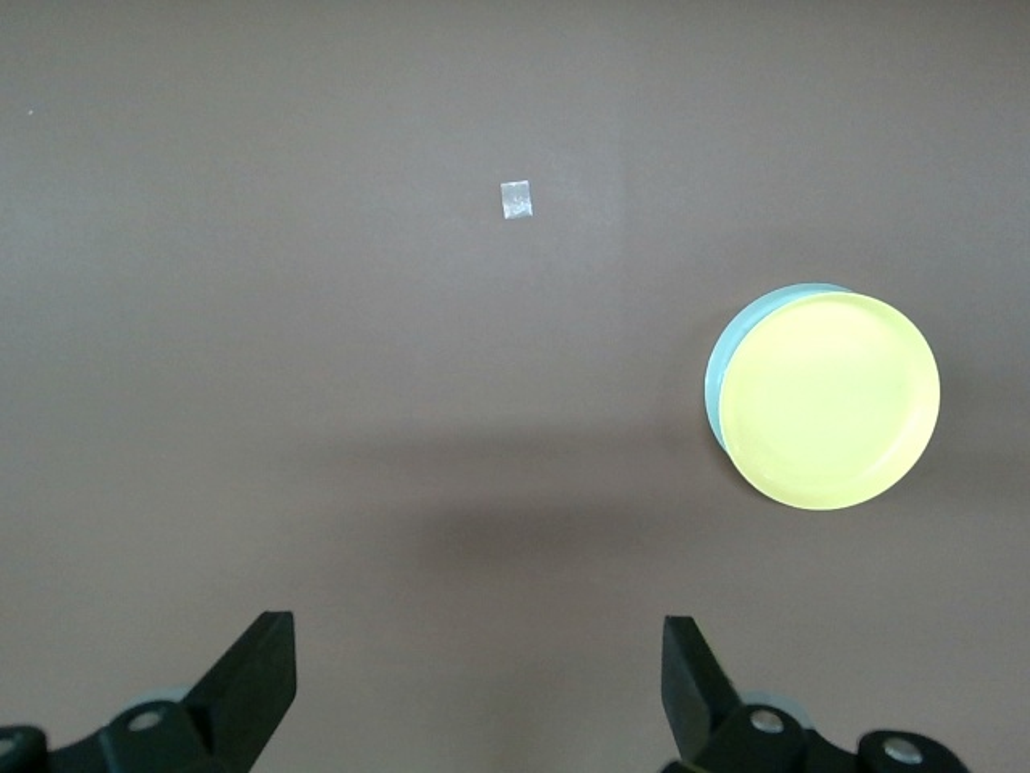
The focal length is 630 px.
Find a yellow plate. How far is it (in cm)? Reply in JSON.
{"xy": [831, 385], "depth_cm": 52.6}
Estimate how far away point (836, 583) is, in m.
0.58
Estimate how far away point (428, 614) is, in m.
0.59
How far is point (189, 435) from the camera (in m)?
0.56
